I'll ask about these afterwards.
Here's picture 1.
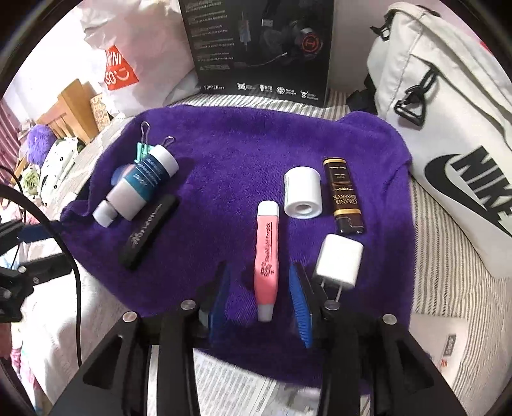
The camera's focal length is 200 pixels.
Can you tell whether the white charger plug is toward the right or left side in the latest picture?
right
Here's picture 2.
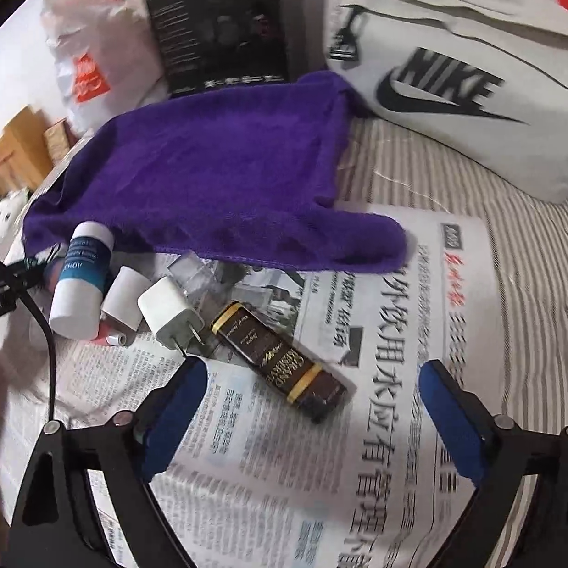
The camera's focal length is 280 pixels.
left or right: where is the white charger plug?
left
